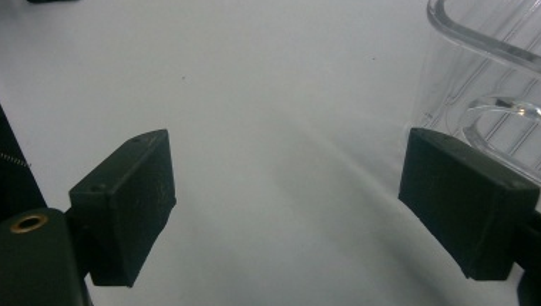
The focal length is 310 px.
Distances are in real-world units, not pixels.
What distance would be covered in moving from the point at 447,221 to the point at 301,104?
0.095 metres

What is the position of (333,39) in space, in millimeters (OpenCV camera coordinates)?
(35, -63, 171)

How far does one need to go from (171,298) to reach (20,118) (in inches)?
7.32

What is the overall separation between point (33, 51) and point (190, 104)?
17.5 centimetres

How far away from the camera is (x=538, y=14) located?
0.466ft

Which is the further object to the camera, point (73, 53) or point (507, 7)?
point (73, 53)

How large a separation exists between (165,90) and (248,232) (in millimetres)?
107

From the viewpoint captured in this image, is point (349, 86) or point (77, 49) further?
point (77, 49)

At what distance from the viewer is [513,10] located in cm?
14.7

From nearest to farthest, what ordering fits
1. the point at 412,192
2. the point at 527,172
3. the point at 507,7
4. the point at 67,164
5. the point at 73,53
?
the point at 412,192 → the point at 527,172 → the point at 507,7 → the point at 67,164 → the point at 73,53

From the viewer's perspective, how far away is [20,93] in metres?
0.236

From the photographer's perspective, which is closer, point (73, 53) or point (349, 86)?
point (349, 86)

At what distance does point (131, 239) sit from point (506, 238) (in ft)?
0.281

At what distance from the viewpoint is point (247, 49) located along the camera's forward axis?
186mm

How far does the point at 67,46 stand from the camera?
24.2 cm

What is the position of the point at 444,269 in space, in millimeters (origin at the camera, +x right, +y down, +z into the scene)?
(65, 43, 115)

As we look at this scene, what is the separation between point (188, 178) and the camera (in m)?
0.163

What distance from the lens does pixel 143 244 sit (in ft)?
0.264

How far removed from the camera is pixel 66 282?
52 millimetres

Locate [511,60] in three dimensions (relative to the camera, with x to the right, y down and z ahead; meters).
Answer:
(0.106, -0.041, 0.137)

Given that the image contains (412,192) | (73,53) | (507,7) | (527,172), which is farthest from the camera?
(73,53)

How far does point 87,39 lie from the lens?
0.780 ft

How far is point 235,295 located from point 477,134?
0.402 ft
